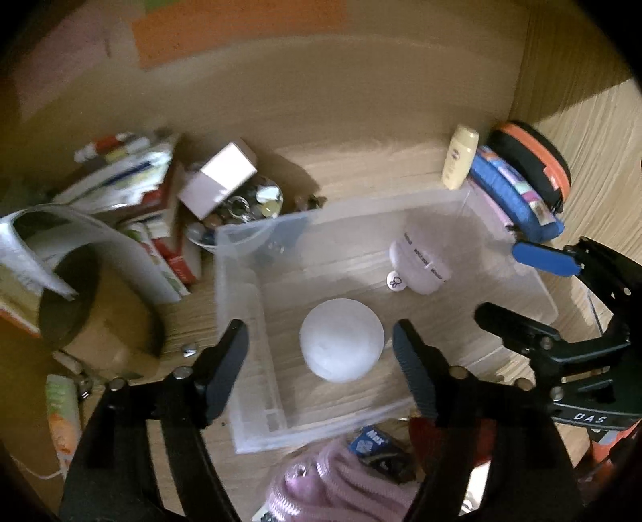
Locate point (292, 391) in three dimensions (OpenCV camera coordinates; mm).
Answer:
(-23, 105, 178)

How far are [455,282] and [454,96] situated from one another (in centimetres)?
25.5

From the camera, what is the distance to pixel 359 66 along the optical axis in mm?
202

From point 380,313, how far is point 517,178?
28.0cm

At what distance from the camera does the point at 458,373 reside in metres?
0.071

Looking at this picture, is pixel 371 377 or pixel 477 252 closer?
pixel 371 377

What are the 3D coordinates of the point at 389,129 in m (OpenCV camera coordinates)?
(0.087, -0.168, 0.277)

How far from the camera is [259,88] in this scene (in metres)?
0.195

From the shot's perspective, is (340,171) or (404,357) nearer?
(404,357)

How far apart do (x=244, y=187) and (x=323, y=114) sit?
12.0cm

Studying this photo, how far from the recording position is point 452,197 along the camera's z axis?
0.220 m

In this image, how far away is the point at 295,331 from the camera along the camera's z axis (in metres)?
0.210

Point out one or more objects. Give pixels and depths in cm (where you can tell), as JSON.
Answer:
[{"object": "trinket bowl", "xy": [244, 209], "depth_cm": 21.5}, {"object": "white dome", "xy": [341, 339], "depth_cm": 17.0}, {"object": "pink round case", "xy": [421, 261], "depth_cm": 18.7}, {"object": "clear bin", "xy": [257, 321]}]

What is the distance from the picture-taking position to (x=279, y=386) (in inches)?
7.09

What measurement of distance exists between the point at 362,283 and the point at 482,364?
0.480ft

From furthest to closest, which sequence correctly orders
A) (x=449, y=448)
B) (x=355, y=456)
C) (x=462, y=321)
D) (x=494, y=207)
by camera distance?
1. (x=494, y=207)
2. (x=462, y=321)
3. (x=355, y=456)
4. (x=449, y=448)

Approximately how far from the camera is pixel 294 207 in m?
0.298

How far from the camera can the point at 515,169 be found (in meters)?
0.267
